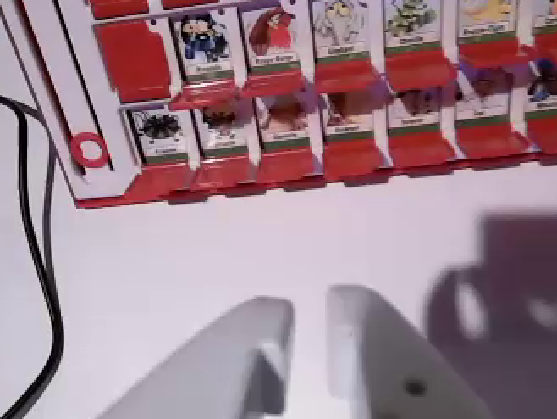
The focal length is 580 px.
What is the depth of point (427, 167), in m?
0.282
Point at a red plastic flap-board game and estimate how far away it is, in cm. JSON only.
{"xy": [236, 24], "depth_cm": 25.9}
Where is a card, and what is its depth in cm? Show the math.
Position in the image: (270, 27)
Opposite edges: (267, 7), (276, 70)
Apparent size = √((276 − 267)² + (70 − 7)²) = 64 px
True size ≈ 2.7 cm
Distance = focal length × true size ÷ apparent size = 580 × 2.7 ÷ 64 = 24.5 cm
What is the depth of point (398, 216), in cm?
29.6
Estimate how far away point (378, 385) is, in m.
0.076
